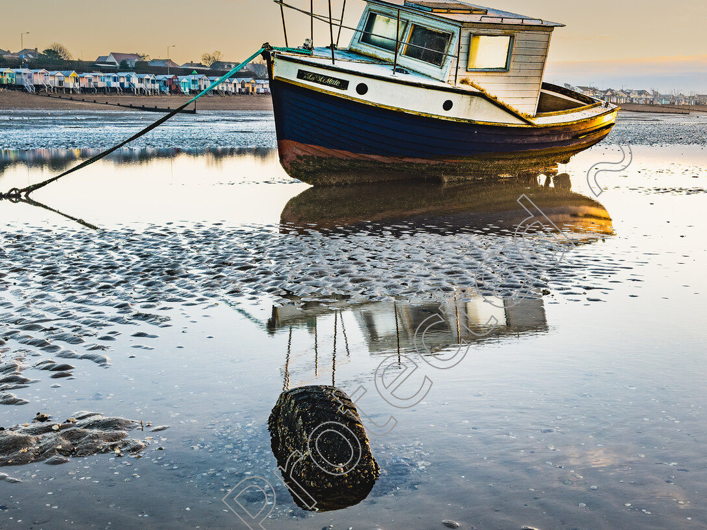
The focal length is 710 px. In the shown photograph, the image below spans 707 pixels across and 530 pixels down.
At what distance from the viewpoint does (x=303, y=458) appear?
13.9ft

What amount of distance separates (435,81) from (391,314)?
11482mm

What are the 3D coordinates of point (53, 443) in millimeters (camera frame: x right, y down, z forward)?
(-1939, 1149, 4789)

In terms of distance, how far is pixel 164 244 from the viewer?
11213mm

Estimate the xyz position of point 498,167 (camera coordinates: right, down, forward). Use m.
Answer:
(4.15, -2.80, 20.12)

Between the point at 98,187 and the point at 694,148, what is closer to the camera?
the point at 98,187

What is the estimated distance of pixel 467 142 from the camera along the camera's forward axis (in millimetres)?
18393

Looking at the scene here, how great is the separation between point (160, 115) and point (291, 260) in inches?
2236

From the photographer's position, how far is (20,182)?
732 inches

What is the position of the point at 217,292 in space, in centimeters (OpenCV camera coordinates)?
(-160, 31, 859)

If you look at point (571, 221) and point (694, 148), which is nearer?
point (571, 221)

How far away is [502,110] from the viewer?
1851cm

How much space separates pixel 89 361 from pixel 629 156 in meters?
27.9

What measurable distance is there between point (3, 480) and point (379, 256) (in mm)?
6548

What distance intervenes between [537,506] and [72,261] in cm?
785

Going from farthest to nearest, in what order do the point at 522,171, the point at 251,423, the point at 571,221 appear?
the point at 522,171 → the point at 571,221 → the point at 251,423

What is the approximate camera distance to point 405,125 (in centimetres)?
1740

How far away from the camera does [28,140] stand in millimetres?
33196

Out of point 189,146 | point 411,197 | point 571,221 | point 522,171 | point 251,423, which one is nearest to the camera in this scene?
point 251,423

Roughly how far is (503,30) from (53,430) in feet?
53.0

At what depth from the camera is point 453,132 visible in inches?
708

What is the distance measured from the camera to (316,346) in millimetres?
6711

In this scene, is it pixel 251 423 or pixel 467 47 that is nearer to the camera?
pixel 251 423
